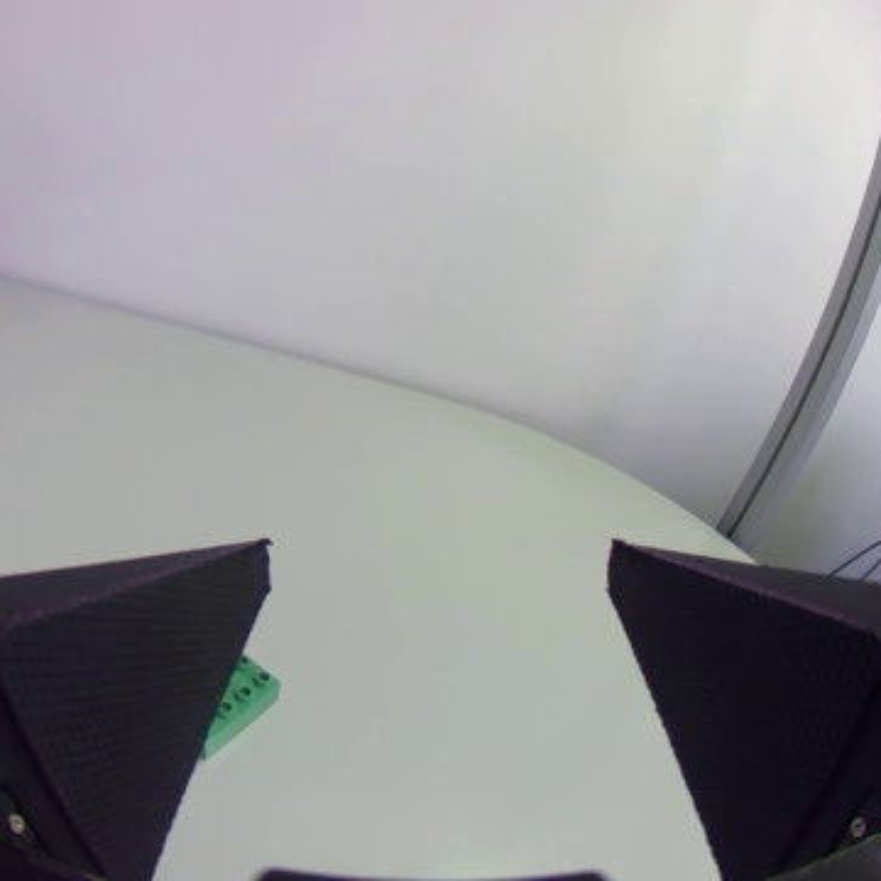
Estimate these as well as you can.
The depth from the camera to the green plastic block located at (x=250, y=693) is 258 millimetres.
